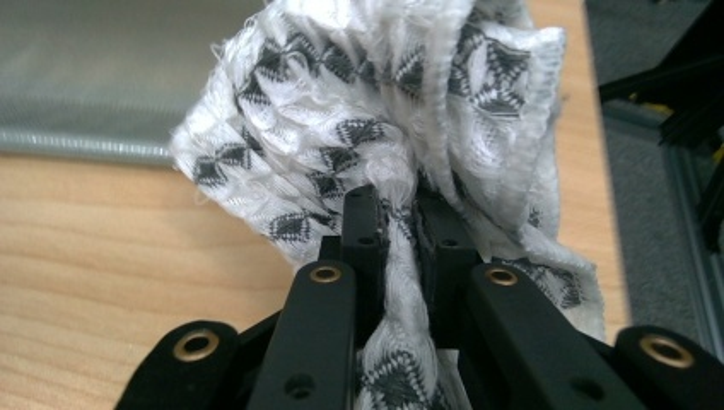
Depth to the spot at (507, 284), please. ~7.1cm
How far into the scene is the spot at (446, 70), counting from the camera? ~8.2cm
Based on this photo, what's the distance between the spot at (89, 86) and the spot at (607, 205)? ~23.1cm
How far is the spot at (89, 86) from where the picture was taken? ~16.5cm
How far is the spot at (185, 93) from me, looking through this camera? ~16.8cm
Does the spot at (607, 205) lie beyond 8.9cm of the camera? yes
